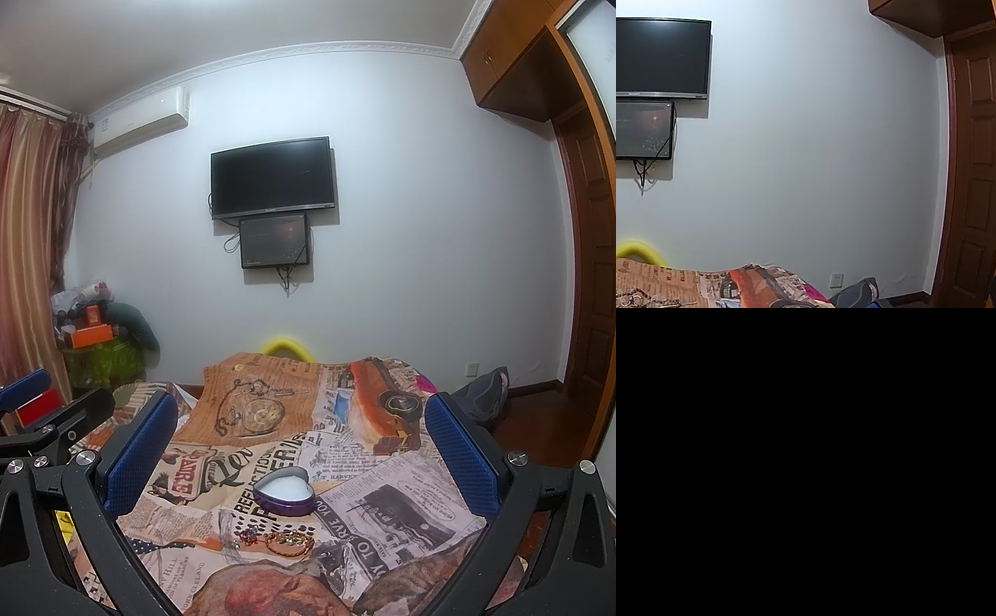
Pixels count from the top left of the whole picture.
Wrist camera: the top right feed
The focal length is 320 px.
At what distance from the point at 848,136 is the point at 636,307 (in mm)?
1520

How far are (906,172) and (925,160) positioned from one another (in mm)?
216

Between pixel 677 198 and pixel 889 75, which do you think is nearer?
pixel 677 198

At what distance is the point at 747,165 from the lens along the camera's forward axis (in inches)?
65.40

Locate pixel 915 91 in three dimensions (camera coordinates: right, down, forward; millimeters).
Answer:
(788, -457, 2197)

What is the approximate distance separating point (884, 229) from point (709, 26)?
1.594m

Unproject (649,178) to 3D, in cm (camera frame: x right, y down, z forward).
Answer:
(-75.5, 10.5, 144.5)

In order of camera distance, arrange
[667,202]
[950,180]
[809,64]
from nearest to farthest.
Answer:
[667,202]
[809,64]
[950,180]

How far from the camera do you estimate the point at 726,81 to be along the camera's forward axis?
1.630 m

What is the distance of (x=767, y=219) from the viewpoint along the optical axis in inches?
66.94

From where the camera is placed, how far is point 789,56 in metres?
1.790

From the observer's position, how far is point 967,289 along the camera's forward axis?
1864mm

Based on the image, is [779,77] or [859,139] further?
[859,139]

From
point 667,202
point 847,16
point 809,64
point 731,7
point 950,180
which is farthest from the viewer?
point 950,180

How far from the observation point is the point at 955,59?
7.094ft

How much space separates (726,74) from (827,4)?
0.841 m

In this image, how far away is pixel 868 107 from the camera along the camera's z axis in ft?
6.570

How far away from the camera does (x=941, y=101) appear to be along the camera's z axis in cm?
228.9

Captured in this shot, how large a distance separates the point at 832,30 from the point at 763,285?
1562 millimetres

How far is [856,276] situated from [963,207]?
2.892 ft

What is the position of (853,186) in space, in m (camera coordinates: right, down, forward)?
(0.290, 0.190, 1.940)

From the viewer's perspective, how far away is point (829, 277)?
6.147ft

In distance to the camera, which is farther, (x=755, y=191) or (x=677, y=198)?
(x=755, y=191)
